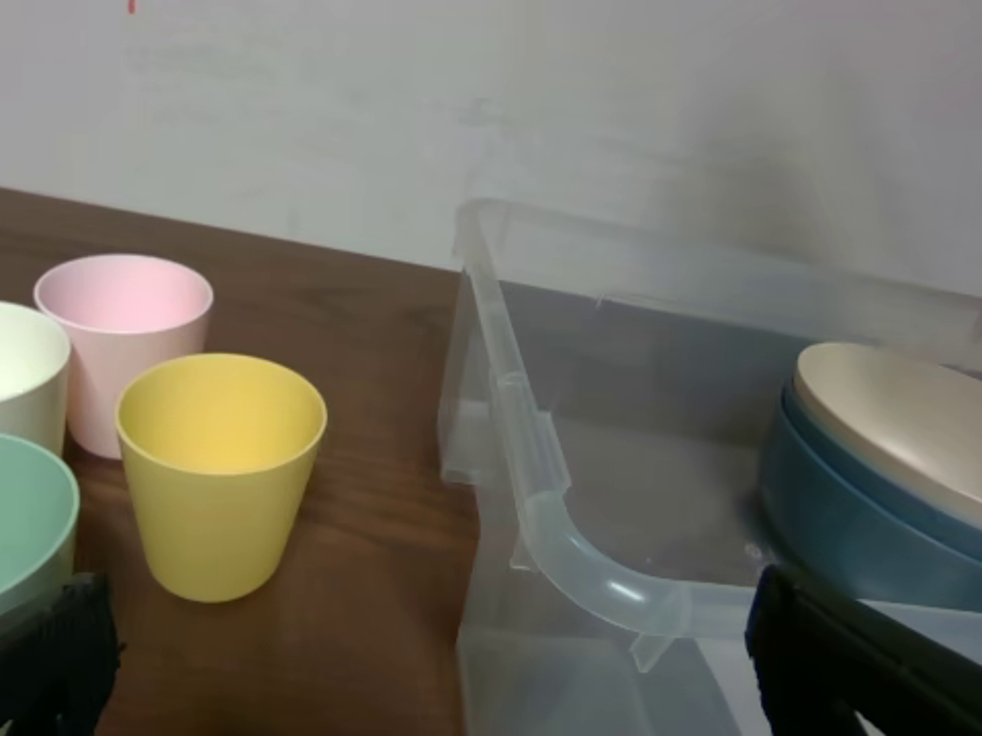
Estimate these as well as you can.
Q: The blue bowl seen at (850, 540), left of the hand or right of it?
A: right
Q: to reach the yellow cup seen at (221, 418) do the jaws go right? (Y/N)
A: N
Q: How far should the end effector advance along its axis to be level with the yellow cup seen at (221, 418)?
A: 7.2 in
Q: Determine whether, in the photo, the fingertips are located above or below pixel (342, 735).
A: above
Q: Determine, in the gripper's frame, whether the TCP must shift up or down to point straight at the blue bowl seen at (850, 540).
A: down
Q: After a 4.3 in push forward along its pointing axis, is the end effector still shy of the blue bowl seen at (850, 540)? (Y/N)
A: Y
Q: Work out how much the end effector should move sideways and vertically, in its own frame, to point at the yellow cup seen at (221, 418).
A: left: 3.4 in, down: 3.0 in
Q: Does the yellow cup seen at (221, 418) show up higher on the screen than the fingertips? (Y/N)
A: Y
